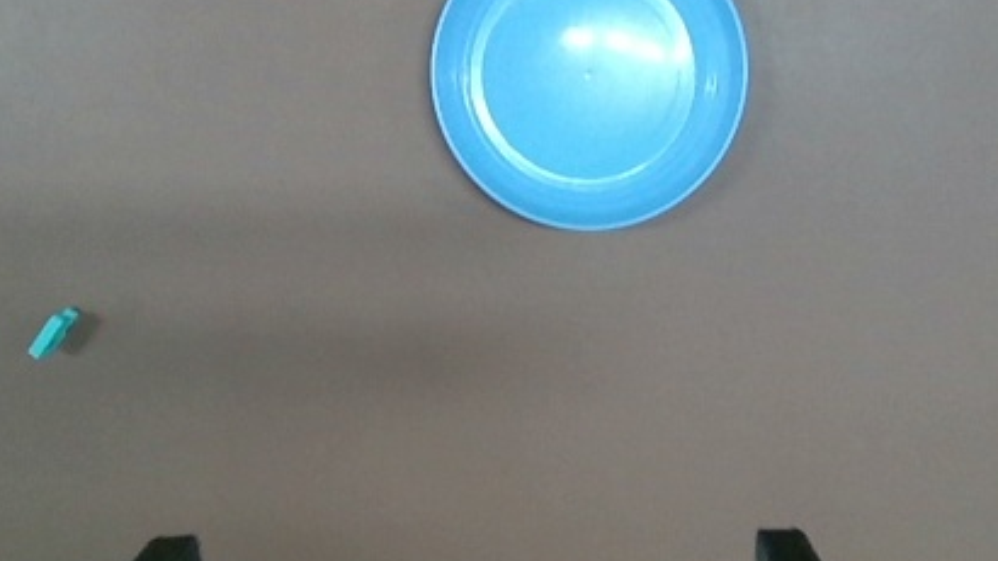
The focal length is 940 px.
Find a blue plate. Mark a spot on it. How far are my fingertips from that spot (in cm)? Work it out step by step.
Where the fingertips would meet: at (482, 545), depth ≈ 16.4 cm
Blue plate: at (591, 59), depth ≈ 60.2 cm
Forward = object depth − fingertip depth = 60.2 − 16.4 = 43.8 cm
Right of the fingertips ≈ 4.1 cm
Down from the fingertips ≈ -15.2 cm
Distance = √(forward² + right² + down²) = √(43.8² + 4.1² + (-15.2)²) = 46.5 cm
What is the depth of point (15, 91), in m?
0.623
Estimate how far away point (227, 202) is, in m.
0.626
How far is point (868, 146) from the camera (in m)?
0.607
